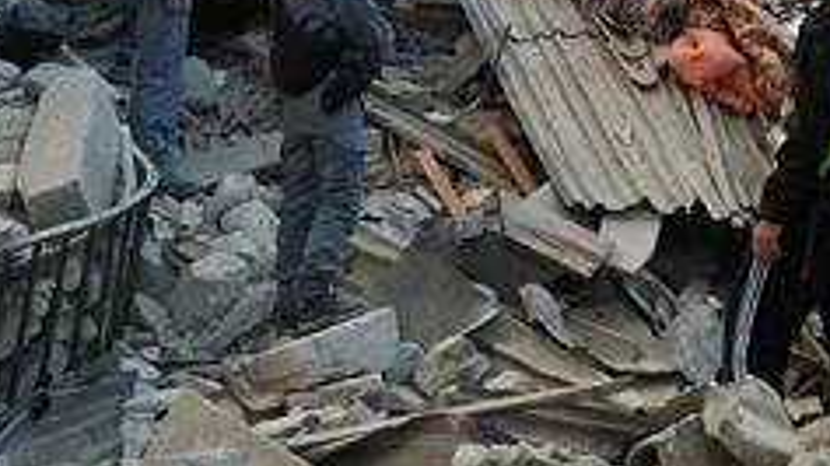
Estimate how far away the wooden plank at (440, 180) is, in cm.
960.2
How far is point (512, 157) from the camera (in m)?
9.887
